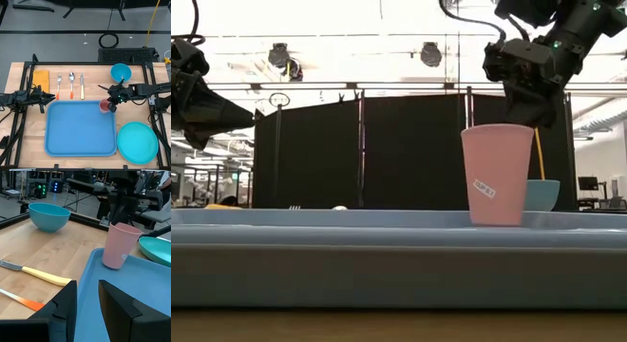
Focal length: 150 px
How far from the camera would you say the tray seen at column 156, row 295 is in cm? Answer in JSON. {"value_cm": 38.5}
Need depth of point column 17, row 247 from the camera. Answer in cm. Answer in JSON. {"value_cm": 40.2}
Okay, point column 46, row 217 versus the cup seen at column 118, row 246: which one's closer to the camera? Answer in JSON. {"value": "cup seen at column 118, row 246"}
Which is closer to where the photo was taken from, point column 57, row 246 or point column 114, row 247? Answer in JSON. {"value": "point column 114, row 247"}
